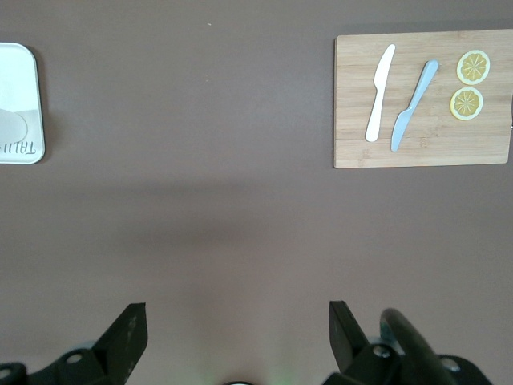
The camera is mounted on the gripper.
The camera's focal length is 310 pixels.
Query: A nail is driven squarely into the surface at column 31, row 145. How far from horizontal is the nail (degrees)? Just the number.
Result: 89
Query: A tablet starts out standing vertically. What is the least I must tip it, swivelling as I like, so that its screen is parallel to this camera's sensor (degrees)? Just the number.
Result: 80
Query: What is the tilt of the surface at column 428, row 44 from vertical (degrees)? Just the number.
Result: 89
